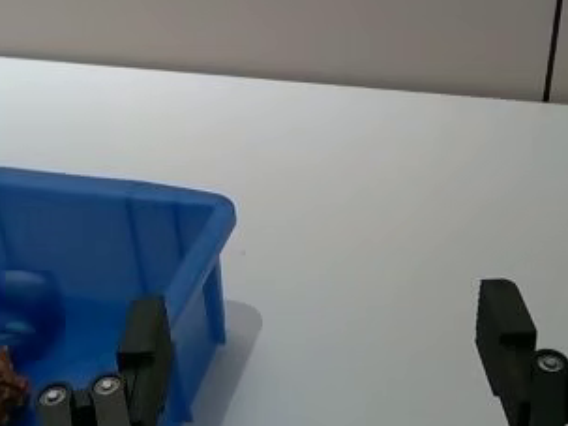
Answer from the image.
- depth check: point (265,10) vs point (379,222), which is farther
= point (265,10)
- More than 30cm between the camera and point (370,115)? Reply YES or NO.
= YES
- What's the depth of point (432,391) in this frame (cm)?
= 34.8
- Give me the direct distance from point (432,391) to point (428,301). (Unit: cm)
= 5.8
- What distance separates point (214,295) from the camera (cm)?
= 34.7
